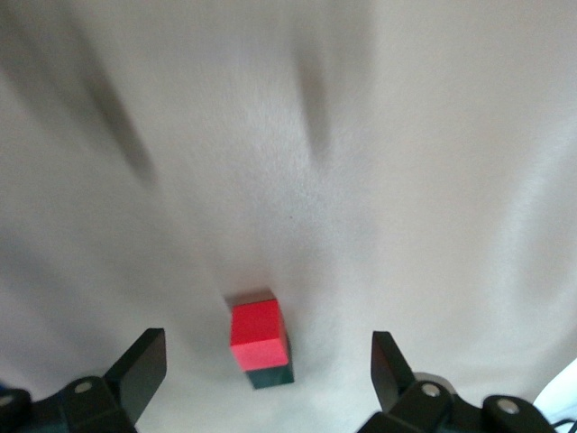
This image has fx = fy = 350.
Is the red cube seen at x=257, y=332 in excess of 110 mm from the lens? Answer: Yes.
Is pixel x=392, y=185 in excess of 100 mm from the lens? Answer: Yes.
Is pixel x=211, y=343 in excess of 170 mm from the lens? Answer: Yes.
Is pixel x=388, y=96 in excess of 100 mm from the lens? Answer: Yes.
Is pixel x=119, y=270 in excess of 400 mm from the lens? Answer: No.
